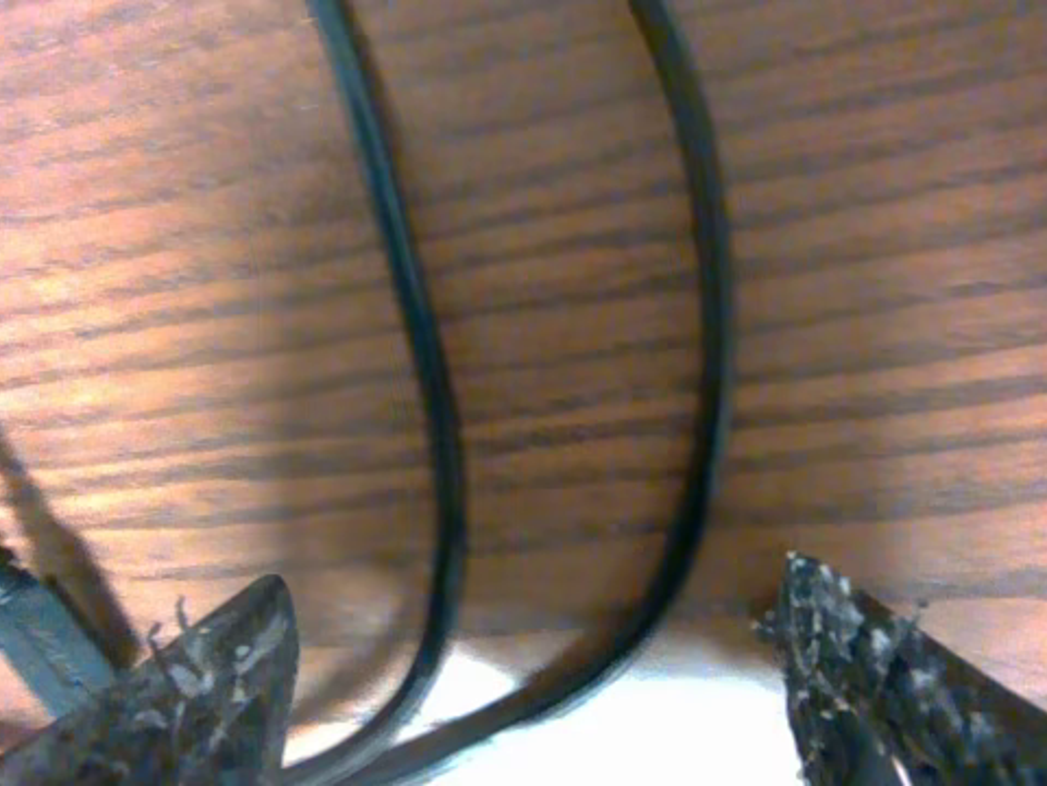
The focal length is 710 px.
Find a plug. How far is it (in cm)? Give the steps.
Location: (35, 629)
Endpoints: (14, 668), (79, 621)
Size in pixels = √((79 − 14)² + (668 − 621)²) = 80 px
Actual size ≈ 1.3 cm
Distance = focal length × actual size ÷ size in pixels = 710 × 1.3 ÷ 80 = 11.5 cm
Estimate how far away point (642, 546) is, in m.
0.101
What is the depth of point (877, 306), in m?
0.094
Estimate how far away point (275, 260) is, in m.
0.104
